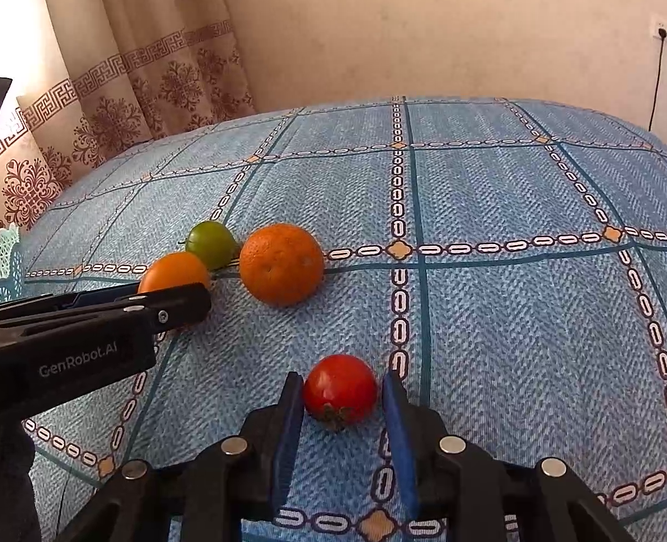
closer to camera: the red tomato at (x=340, y=390) or point (x=440, y=300)? Tell me briefly. -> the red tomato at (x=340, y=390)
closer to camera: point (x=561, y=320) or point (x=135, y=68)? Tell me briefly. -> point (x=561, y=320)
closer to camera: point (x=302, y=134) or point (x=430, y=440)? Tell me briefly. -> point (x=430, y=440)
closer to camera: point (x=491, y=374) or point (x=422, y=42)? Tell me briefly. -> point (x=491, y=374)
How much is the distance from point (x=302, y=134) to the red tomato at (x=340, y=390)? (in centimeters) Tell me briefly. -> About 27.0 centimeters.
